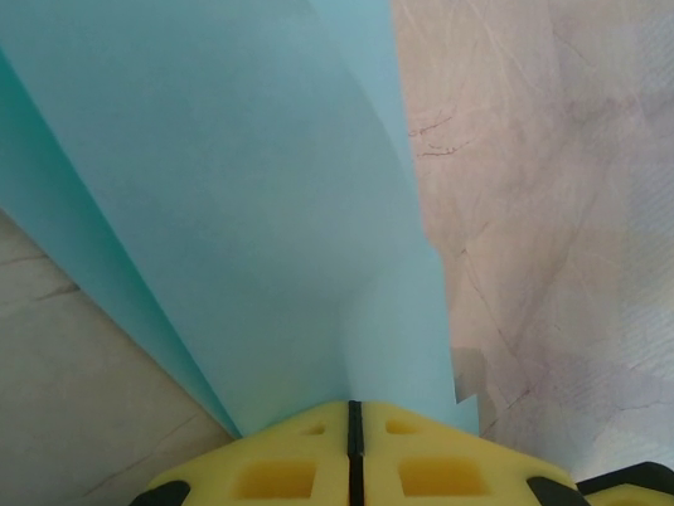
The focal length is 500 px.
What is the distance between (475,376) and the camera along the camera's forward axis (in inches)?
4.94

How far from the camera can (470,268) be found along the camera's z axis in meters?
0.118

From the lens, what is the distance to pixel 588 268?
16.4 centimetres

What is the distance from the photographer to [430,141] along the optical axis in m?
0.102

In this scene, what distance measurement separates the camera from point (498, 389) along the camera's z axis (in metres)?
0.134

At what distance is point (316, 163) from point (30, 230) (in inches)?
1.62

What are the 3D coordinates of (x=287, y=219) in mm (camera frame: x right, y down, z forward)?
(-8, -5, 78)

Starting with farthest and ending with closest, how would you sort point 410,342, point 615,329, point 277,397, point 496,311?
point 615,329
point 496,311
point 410,342
point 277,397

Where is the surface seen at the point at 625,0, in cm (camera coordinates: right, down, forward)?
(9.6, -8.4, 15.7)

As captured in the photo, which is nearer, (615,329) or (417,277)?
(417,277)

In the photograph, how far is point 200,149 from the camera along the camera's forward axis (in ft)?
0.221

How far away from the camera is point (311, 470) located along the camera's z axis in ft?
0.226

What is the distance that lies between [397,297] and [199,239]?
4.4 centimetres

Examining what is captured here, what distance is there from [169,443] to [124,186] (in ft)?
0.124

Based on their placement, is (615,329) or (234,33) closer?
(234,33)

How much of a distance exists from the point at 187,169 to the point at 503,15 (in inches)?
3.46

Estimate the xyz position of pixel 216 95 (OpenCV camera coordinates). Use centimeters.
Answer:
(-1.7, -2.2, 6.7)

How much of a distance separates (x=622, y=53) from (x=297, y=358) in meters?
0.154

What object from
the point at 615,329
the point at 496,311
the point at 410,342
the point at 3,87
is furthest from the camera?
the point at 615,329

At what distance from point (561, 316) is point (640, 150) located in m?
0.079

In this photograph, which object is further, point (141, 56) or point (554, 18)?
point (554, 18)

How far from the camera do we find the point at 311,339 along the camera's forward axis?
85 mm

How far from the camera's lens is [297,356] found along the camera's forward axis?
83 millimetres
